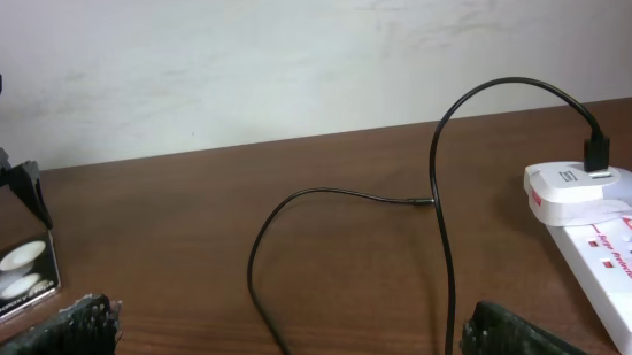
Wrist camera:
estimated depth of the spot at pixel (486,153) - 490 mm.
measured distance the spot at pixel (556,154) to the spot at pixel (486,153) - 76 mm.
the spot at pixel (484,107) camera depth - 587 mm.
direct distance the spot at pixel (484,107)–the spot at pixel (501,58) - 75 mm.
